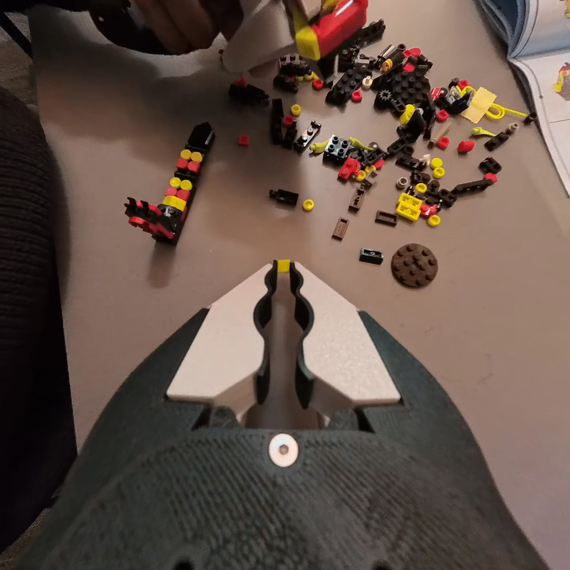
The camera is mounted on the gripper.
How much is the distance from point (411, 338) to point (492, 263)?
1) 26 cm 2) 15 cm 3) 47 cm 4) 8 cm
4)
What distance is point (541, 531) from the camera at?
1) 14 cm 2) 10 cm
1)
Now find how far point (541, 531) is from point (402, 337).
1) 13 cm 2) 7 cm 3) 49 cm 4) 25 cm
1)
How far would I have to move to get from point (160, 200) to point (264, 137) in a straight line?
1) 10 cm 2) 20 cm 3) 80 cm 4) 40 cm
1)
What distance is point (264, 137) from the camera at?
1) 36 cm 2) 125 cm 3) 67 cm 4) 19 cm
4)
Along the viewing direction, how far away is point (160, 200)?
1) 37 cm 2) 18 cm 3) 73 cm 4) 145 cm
2)
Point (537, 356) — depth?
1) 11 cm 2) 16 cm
2)
